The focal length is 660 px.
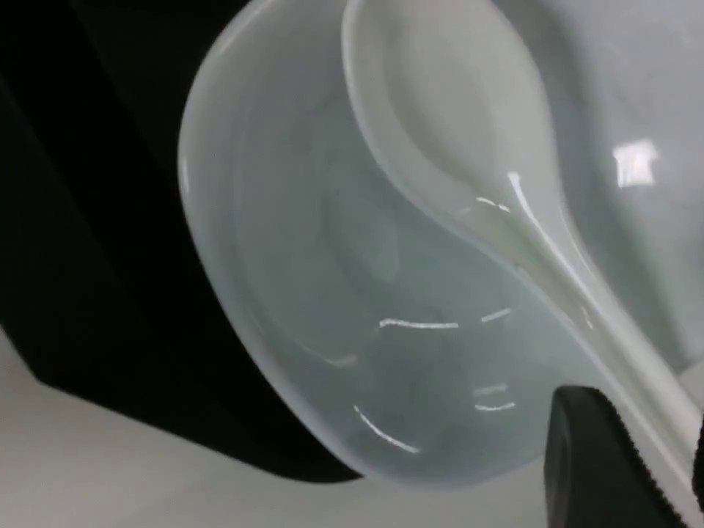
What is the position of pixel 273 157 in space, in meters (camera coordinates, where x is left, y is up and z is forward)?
(0.017, 0.023, 0.147)

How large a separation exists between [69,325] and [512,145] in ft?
0.35

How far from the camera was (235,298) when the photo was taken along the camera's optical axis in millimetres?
150

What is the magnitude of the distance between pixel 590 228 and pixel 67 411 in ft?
0.46

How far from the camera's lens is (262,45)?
13.3cm

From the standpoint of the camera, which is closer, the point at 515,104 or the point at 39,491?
the point at 515,104

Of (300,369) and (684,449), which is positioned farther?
(300,369)

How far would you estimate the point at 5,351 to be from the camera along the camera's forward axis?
170 millimetres

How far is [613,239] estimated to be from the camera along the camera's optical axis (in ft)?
0.52

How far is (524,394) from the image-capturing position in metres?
0.17

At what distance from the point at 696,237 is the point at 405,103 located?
0.259ft

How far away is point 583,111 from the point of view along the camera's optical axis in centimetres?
15.2

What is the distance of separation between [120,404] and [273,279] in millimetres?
48

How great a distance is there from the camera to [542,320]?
16.2 cm

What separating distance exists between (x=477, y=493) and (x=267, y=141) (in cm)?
12.6

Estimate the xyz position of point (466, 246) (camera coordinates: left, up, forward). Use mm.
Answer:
(-28, 4, 160)

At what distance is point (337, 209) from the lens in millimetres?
156

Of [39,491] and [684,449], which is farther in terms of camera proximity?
[39,491]

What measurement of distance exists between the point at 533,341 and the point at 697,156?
0.06 meters

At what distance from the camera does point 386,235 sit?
0.16 m

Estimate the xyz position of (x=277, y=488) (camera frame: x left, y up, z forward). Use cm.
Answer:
(2.1, -6.4, 19.1)
